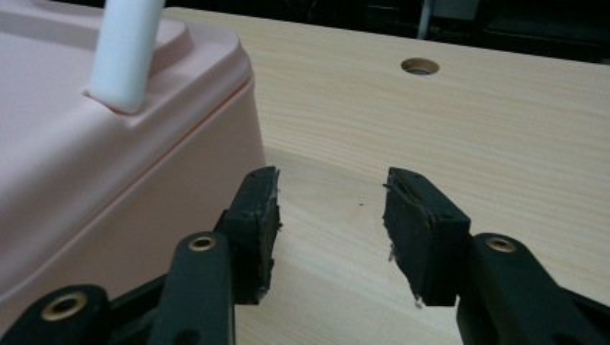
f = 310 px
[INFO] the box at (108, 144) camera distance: 10 centimeters
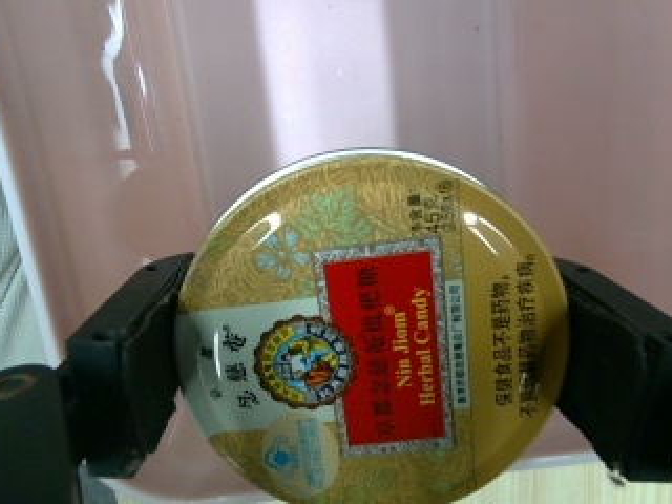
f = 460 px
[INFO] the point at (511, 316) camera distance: 7 centimeters
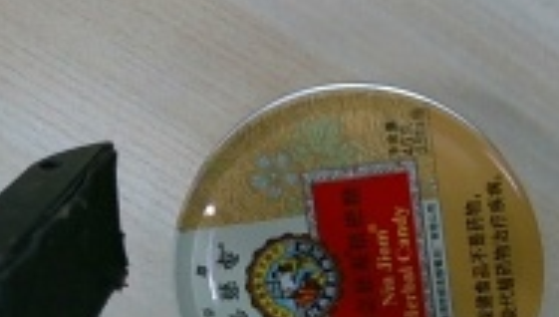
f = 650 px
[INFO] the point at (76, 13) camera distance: 14 centimeters
